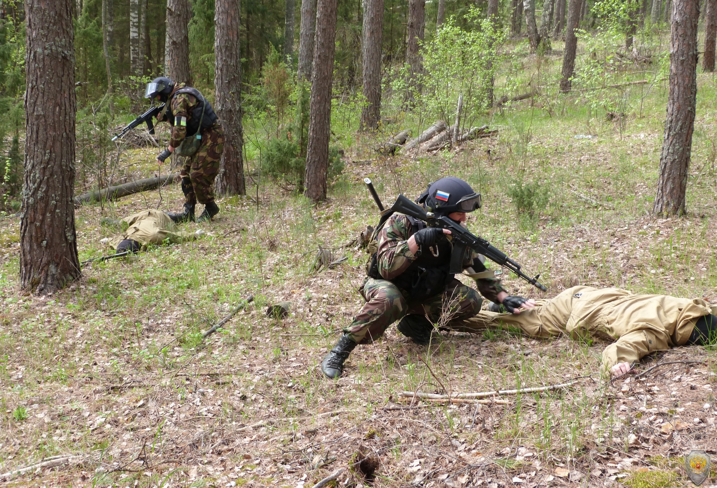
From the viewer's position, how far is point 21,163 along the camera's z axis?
9.09m

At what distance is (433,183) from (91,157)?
25.8 feet

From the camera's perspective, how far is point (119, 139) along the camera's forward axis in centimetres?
865

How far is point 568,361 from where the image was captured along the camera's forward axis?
365cm

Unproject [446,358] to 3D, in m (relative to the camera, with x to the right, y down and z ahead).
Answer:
(0.71, 0.93, 4.04)

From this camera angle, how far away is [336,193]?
9234 millimetres

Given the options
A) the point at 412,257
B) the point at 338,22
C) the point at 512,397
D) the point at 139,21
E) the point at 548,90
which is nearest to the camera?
the point at 512,397

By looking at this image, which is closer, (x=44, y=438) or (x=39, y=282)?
(x=44, y=438)

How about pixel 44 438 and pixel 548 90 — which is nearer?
pixel 44 438

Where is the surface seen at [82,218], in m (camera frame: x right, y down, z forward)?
(-4.60, -0.43, 8.32)

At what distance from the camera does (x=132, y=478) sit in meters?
2.80

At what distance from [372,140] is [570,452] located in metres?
9.61

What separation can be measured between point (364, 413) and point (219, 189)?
699 centimetres

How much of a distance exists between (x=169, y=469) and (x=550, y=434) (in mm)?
2162

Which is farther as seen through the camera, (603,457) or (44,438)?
(44,438)

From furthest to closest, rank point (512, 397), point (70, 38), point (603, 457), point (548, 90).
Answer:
point (548, 90)
point (70, 38)
point (512, 397)
point (603, 457)

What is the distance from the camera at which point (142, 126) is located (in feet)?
42.3

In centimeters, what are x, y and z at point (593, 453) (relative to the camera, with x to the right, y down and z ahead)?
(119, 106, 253)

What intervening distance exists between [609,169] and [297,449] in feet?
26.3

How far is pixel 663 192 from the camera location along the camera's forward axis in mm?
6445

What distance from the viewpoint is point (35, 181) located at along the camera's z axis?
527 cm

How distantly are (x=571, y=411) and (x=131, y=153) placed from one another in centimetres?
1153

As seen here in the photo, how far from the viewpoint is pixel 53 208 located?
539 cm
